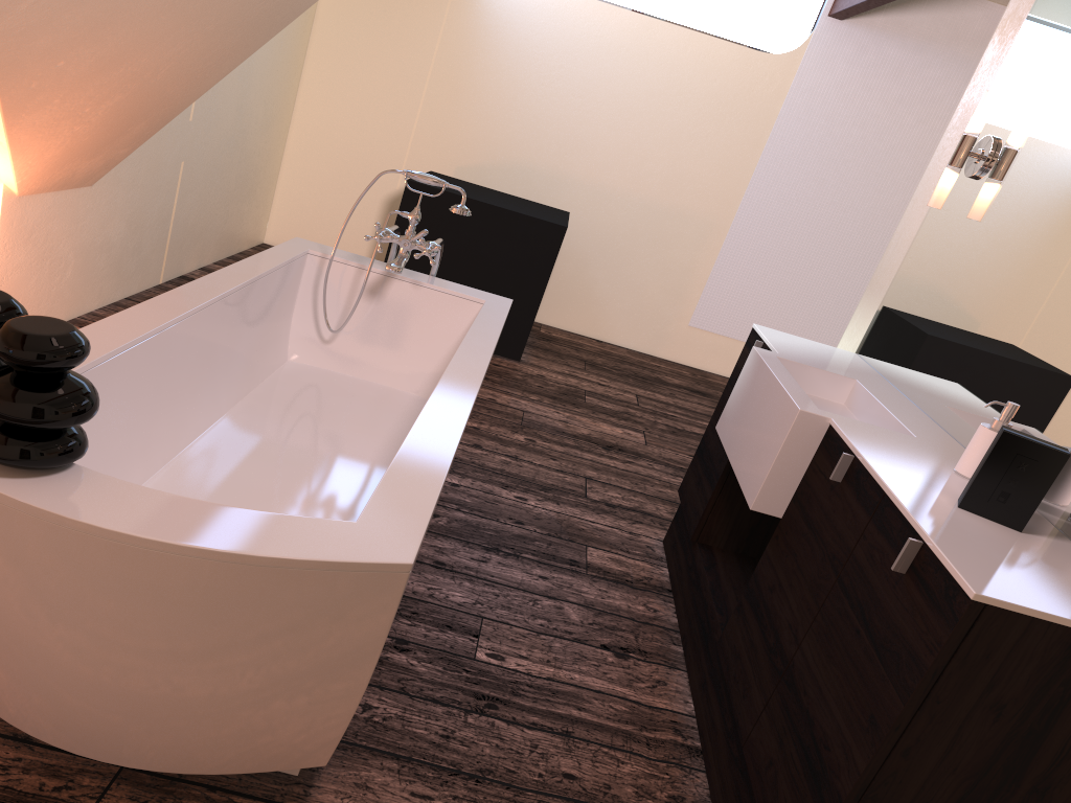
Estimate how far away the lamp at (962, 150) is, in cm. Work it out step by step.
Edge pixels: (989, 92), (929, 206)
Real size ≈ 37.0 cm
Size in the image = sqrt((989 - 929)^2 + (206 - 92)^2) = 129 px
Focal length ≈ 930 px
Distance = focal length * real size / size in the image = 930 * 37.0 / 129 = 266.7 cm
